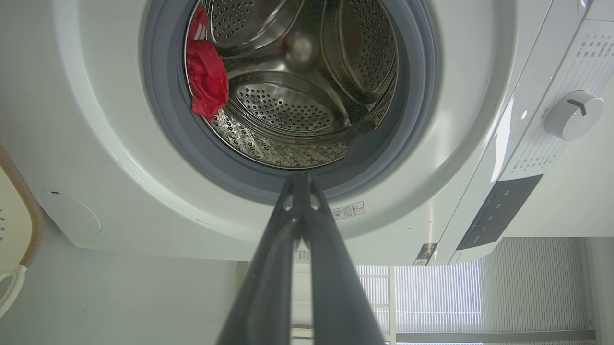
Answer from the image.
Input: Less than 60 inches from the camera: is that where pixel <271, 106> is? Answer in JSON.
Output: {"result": true}
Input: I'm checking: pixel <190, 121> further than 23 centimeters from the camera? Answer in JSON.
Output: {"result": true}
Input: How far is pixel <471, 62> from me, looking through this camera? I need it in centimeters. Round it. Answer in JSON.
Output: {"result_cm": 25}
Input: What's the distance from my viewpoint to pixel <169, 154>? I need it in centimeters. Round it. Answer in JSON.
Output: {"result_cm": 34}
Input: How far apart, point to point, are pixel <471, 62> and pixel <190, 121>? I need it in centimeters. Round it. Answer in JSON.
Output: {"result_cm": 36}
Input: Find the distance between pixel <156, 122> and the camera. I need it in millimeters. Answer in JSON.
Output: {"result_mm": 314}
